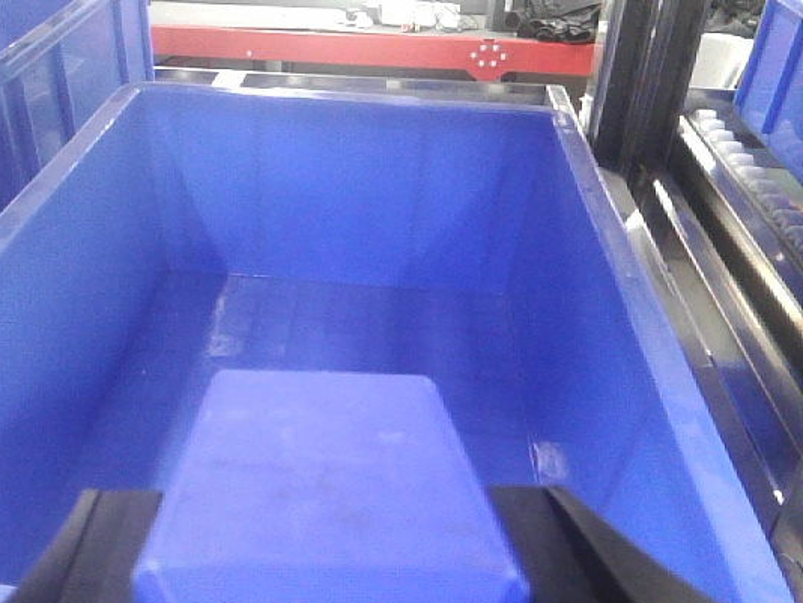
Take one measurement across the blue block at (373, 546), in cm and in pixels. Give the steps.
True size ≈ 3.7 cm
Edge pixels: (146, 546), (507, 546)
Size in the image = 507 − 146 = 361 px
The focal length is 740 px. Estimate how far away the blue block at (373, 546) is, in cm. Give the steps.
Distance from the camera = focal length × true size ÷ size in the image = 740 × 3.7 ÷ 361 = 7.6 cm
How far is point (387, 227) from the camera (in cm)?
65.1
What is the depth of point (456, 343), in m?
0.613
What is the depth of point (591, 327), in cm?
42.5
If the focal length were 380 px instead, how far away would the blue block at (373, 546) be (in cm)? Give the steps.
Distance from the camera = focal length × true size ÷ size in the image = 380 × 3.7 ÷ 361 = 3.9 cm
